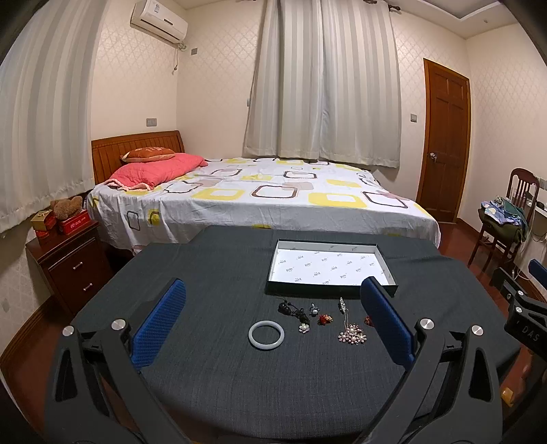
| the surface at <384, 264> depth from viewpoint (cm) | 55.4 |
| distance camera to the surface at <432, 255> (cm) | 58.8 |
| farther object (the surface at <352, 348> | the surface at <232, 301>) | surface at <232, 301> |
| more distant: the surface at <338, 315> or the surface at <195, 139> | surface at <195, 139> |
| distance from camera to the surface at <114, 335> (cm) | 5.5 |
